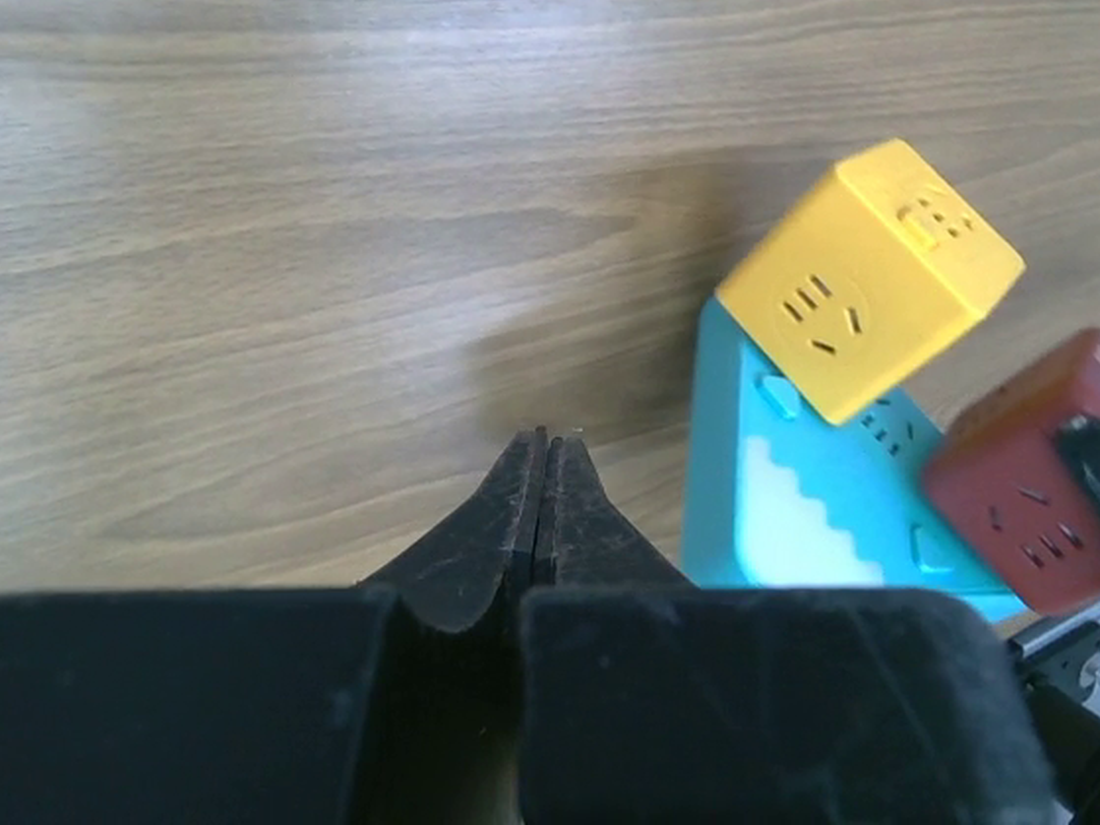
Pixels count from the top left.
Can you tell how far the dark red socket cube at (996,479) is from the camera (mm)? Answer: Its depth is about 214 mm.
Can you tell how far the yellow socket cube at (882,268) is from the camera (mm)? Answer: Its depth is about 211 mm.
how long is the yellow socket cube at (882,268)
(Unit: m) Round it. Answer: Estimated 0.08 m.
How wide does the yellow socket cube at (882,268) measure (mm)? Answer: Something like 56 mm.
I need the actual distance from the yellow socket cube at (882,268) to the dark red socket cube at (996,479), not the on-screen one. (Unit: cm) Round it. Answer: Estimated: 7 cm.
